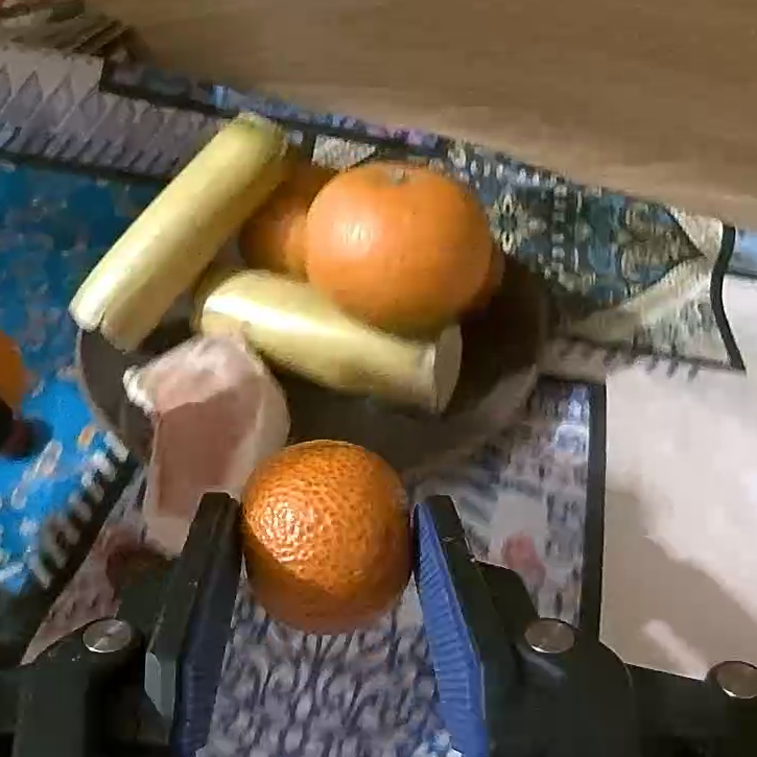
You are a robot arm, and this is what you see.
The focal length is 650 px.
Would an on-camera flash light the pinkish wedge at (215, 420) less strongly than the dimpled mandarin at (327, 535)? Answer in JSON.

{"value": "yes"}

To protect a centred gripper from the dark plate at (497, 378), on which side should a bumper pad go, left or right? Answer in JSON.

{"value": "right"}

If a radar at the camera scanned the scene, which of the large orange at (398, 247) or the dimpled mandarin at (327, 535) would give the shorter echo delay? Answer in JSON.

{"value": "the dimpled mandarin"}

To widen the gap between the large orange at (398, 247) and the pinkish wedge at (215, 420) by moving only the pinkish wedge at (215, 420), should it be shoved right or left in the image? Answer in JSON.

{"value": "left"}

Nudging the dark plate at (497, 378) so it sits nearer the image's vertical centre line means moving it which way, right or left? Answer in JSON.

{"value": "left"}

Suppose the pinkish wedge at (215, 420) gets carried past the large orange at (398, 247) to its far side. Would it go left or right across the image? Answer in JSON.

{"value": "right"}

